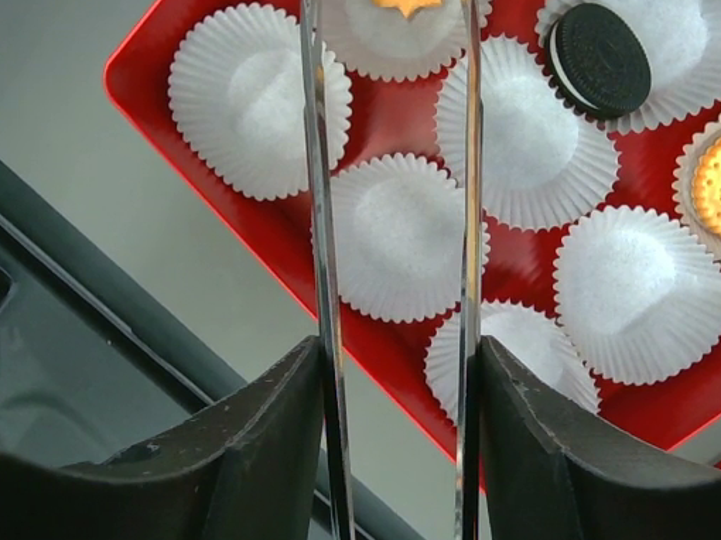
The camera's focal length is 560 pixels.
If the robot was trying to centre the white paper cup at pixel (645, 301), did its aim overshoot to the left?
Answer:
Yes
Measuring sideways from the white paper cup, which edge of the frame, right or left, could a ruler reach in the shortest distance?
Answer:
Right
